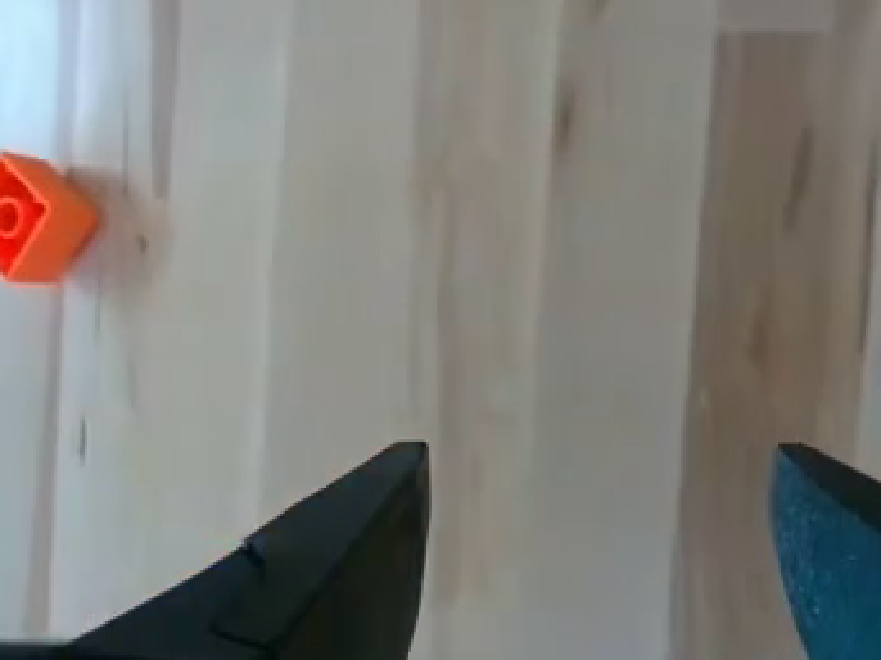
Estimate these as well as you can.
**Question:** Left or right of the claw is the small orange block located at 26,222?
**Answer:** Left

**Question:** how far do the fingers have to go forward to get to the small orange block located at 26,222
**Answer:** 170 millimetres

